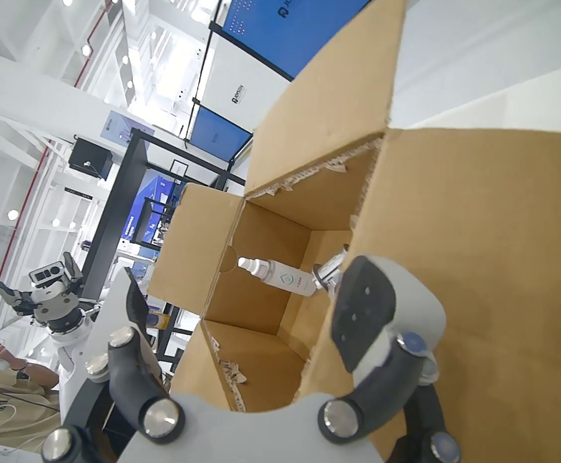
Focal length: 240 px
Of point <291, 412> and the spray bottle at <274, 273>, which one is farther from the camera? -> The spray bottle at <274, 273>.
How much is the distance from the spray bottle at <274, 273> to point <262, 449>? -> Around 310 millimeters.
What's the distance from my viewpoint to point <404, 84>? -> Around 1425 millimeters.
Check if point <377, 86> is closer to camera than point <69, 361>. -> Yes.
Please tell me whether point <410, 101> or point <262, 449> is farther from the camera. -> Point <410, 101>.
